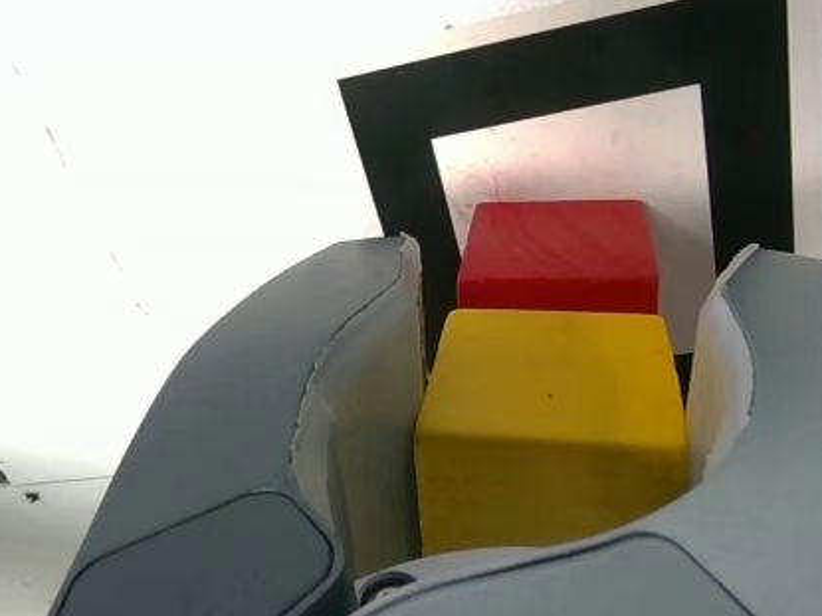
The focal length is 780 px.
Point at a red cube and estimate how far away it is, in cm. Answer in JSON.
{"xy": [539, 256], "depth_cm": 16.2}
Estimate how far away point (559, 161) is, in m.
0.182
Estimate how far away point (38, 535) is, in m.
0.284
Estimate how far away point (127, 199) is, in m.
0.205
